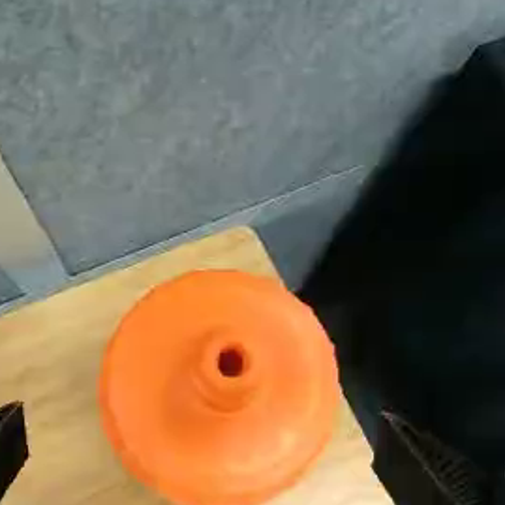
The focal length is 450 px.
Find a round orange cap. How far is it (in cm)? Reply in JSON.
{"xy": [220, 398], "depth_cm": 10.8}
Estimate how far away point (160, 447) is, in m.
0.113
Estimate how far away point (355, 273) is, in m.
0.586
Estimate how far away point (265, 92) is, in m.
0.280
